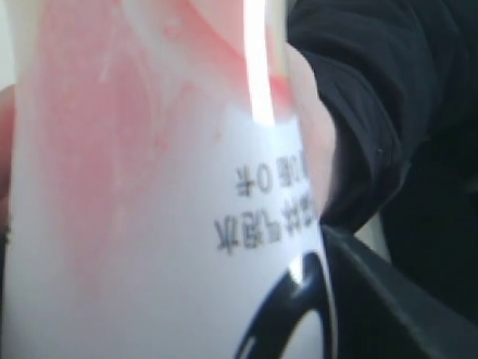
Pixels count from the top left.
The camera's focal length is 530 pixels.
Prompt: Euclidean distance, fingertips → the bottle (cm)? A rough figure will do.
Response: 5 cm

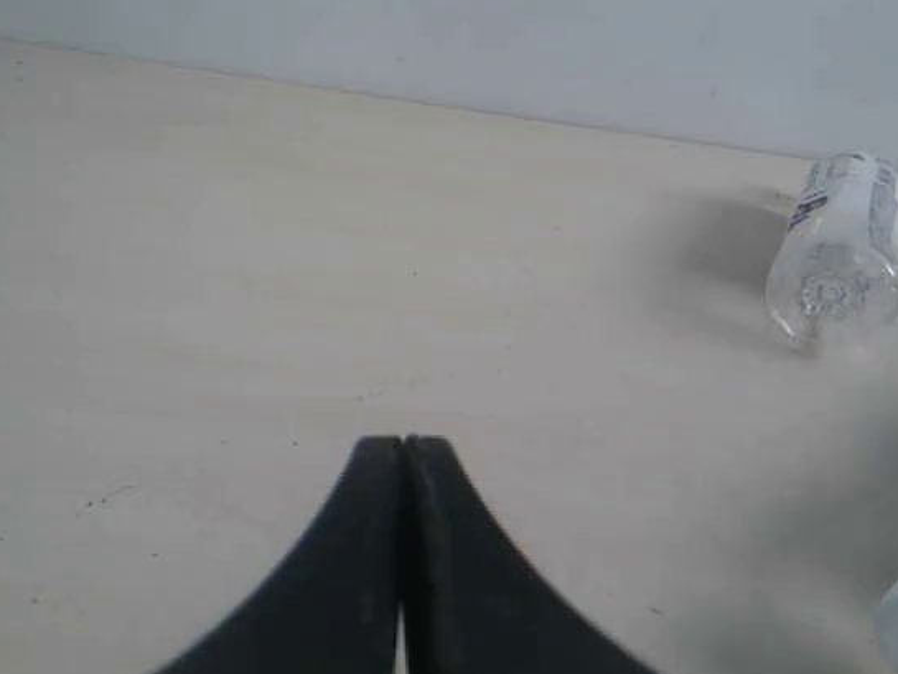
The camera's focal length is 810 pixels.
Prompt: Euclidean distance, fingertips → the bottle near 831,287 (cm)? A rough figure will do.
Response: 40 cm

